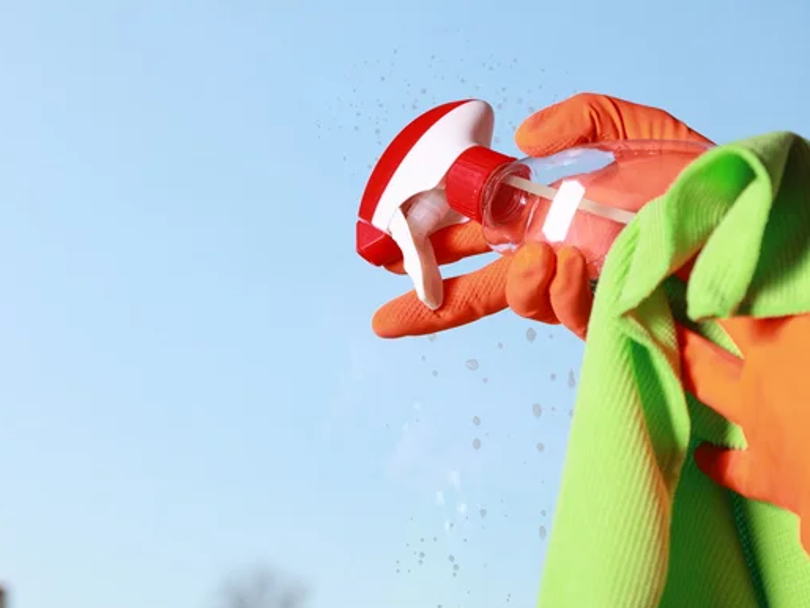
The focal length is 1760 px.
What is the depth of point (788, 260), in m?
0.727
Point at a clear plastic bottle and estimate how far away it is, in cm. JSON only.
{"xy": [564, 191], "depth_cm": 84.6}
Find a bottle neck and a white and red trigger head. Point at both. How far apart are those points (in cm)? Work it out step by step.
Bottle neck: pixel (473, 180), depth: about 88.3 cm
White and red trigger head: pixel (412, 180), depth: about 91.2 cm
Difference across the image: about 3.0 cm
Depth difference = 91.2 - 88.3 = 2.9 cm
Total distance = sqrt(difference across the image^2 + depth difference^2) = sqrt(3.0^2 + 2.9^2) = 4.2 cm
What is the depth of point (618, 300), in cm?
76.0
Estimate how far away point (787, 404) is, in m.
0.719
